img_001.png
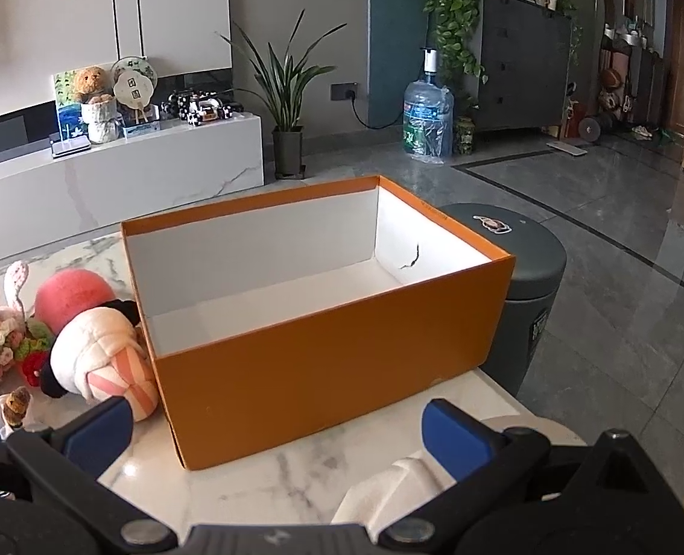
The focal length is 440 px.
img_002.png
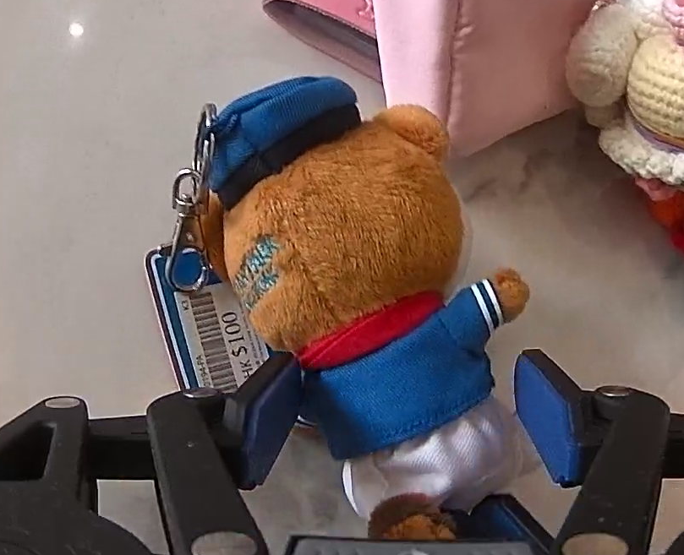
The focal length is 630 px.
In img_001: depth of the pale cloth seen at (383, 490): 26.1 cm
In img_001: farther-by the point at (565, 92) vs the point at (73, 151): 150.1 cm
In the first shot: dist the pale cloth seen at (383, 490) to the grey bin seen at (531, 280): 42.5 cm
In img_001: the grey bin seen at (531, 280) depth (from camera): 59.0 cm
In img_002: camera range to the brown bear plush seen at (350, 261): 14.5 cm
